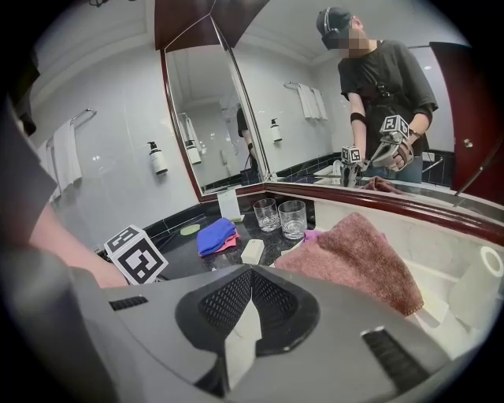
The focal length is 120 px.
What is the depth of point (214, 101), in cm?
141.9
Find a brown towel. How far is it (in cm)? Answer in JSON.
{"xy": [352, 255], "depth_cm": 11.8}
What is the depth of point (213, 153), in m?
1.643
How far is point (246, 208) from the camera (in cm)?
57.9
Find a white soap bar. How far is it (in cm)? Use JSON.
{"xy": [253, 252], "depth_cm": 28.8}
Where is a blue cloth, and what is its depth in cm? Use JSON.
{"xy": [213, 237], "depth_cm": 40.8}
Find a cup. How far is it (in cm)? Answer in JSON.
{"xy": [289, 217], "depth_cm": 30.9}
